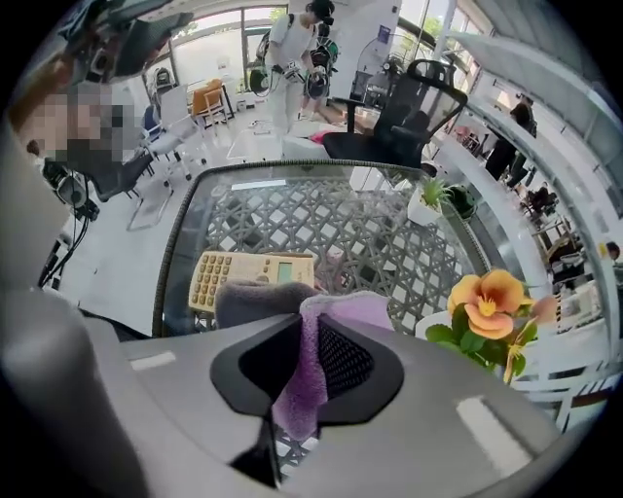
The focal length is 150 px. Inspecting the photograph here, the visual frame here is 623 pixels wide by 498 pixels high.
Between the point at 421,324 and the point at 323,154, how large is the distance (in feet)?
4.374

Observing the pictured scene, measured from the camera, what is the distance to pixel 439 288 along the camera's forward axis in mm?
199

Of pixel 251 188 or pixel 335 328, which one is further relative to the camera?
pixel 251 188

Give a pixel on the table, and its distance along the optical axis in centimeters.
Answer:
(389, 239), 23.8 centimeters

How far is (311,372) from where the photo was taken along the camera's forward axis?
0.292ft

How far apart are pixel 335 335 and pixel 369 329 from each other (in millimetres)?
21

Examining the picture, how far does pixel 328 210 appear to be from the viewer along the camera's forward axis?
0.839 feet

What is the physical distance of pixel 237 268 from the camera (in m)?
0.161

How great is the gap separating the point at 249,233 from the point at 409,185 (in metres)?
0.389

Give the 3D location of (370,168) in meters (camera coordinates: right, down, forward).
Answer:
(0.146, -0.187, 0.329)

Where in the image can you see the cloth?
(304, 389)

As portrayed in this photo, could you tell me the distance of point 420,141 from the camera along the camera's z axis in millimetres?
476

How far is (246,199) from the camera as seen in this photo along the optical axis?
25.0 cm

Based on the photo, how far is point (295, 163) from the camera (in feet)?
0.996

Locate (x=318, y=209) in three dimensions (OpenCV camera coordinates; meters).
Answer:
(0.012, -0.060, 0.255)

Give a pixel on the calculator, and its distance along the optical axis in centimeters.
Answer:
(256,276), 16.0 centimeters

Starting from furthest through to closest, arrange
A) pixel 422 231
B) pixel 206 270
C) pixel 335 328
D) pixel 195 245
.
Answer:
1. pixel 422 231
2. pixel 195 245
3. pixel 206 270
4. pixel 335 328

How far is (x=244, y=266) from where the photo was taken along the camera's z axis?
16.4 centimetres

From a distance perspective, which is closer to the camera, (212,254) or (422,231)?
(212,254)

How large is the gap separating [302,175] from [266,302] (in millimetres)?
263
